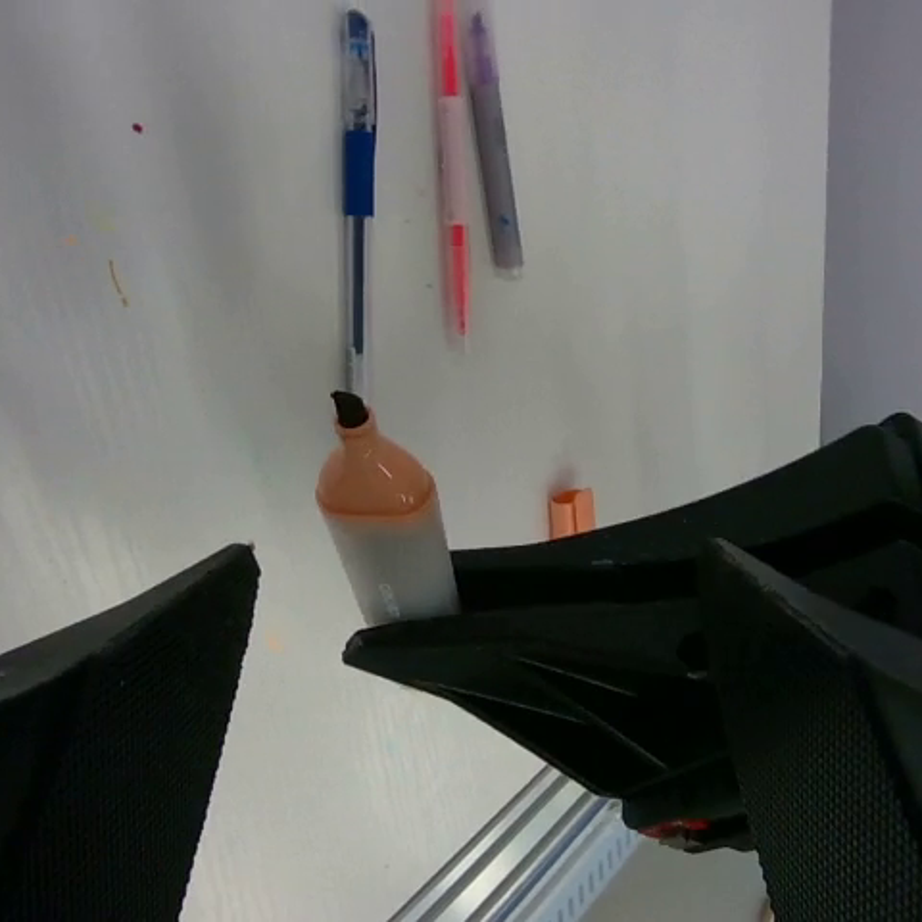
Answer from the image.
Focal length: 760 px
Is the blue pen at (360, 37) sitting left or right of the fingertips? Left.
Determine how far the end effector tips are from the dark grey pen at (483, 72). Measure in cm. 24.0 centimeters.
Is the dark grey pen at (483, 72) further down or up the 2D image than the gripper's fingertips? Up.
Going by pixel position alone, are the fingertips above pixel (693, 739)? Yes.
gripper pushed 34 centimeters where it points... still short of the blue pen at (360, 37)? No.
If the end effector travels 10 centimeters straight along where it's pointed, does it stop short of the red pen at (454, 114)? Yes.
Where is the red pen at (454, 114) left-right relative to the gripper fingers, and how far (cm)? 0.8 centimeters left.
